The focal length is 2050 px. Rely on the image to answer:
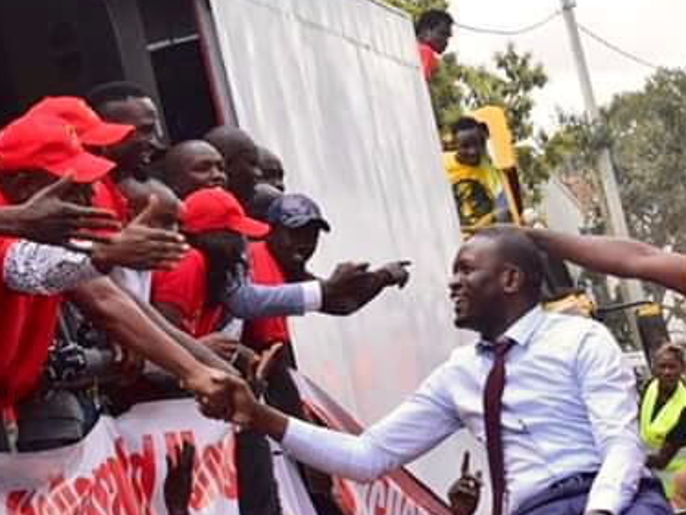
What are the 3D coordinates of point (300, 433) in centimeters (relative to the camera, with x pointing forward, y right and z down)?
(582, -12, 50)

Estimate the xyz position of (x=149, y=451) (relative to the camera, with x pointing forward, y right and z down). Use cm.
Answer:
(659, -62, 62)

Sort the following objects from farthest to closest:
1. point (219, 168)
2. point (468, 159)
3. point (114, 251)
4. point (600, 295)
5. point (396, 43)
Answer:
point (600, 295)
point (468, 159)
point (396, 43)
point (219, 168)
point (114, 251)

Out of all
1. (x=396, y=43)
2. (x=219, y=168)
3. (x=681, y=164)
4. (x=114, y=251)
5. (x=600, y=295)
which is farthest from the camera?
(x=681, y=164)

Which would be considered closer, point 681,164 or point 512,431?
point 512,431

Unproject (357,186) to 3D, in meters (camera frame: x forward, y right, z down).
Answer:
(9.50, 0.07, -0.33)

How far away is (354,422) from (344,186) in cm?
147

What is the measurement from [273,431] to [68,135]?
3.25ft

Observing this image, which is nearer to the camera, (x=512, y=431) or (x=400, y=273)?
(x=512, y=431)

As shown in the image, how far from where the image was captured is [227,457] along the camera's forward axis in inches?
281

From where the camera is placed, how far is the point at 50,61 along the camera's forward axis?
27.6 feet

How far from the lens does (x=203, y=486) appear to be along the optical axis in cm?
687

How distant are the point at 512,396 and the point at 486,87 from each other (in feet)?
77.7

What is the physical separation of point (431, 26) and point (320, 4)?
519 centimetres

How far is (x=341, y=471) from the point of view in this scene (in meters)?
5.91

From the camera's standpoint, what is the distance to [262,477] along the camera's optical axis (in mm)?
7438

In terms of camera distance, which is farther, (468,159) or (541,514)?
(468,159)

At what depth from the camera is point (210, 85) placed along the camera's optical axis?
25.7ft

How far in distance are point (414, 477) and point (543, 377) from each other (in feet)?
10.7

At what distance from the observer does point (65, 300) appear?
6.42 metres

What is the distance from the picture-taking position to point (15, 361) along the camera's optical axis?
18.6ft

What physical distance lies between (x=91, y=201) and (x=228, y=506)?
1606 mm

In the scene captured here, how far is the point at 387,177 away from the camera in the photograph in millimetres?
10155
